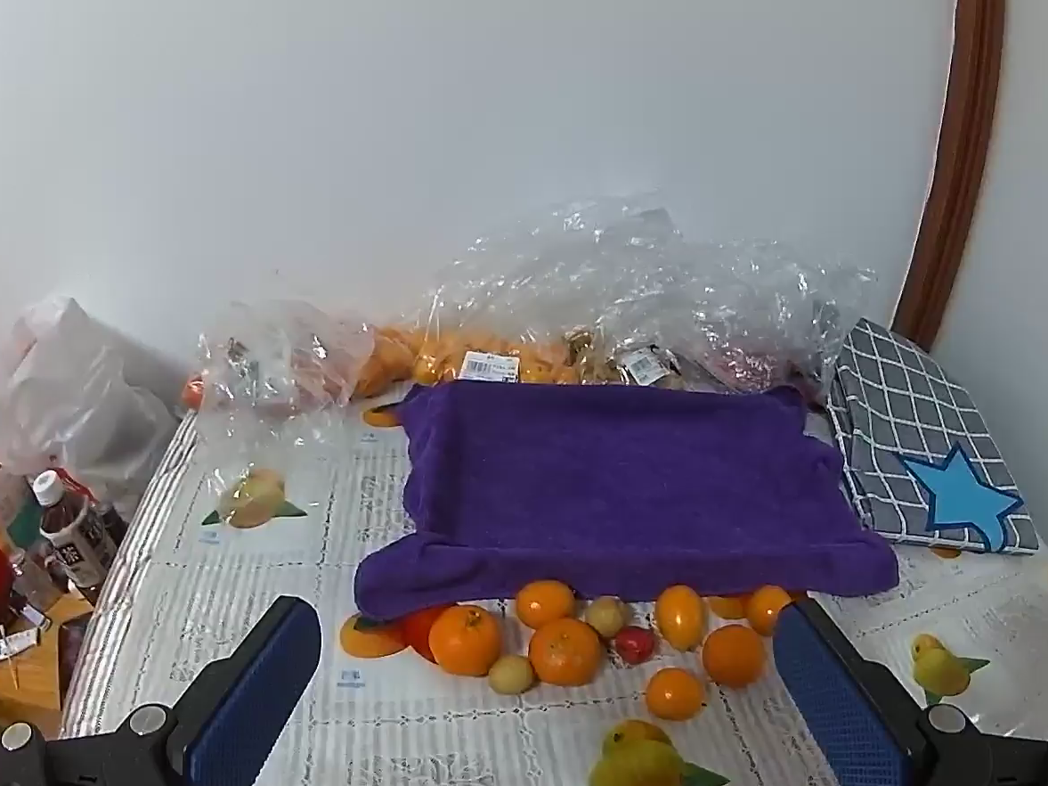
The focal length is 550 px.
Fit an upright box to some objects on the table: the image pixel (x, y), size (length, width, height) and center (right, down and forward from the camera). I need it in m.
orange tangerine: [671, 693]; [0.031, 0.022, 0.023]; [0.083, 0.171, 0.267] m
orange tangerine: [464, 639]; [0.038, 0.029, 0.033]; [-0.034, 0.144, 0.289] m
orange tangerine: [564, 650]; [0.038, 0.031, 0.029]; [0.023, 0.151, 0.288] m
orange tangerine: [734, 655]; [0.037, 0.029, 0.027]; [0.124, 0.159, 0.287] m
red fruit: [634, 645]; [0.020, 0.019, 0.016]; [0.066, 0.153, 0.301] m
orange tangerine: [679, 613]; [0.035, 0.028, 0.026]; [0.098, 0.143, 0.312] m
purple towel: [629, 493]; [0.382, 0.235, 0.036]; [0.084, 0.071, 0.417] m

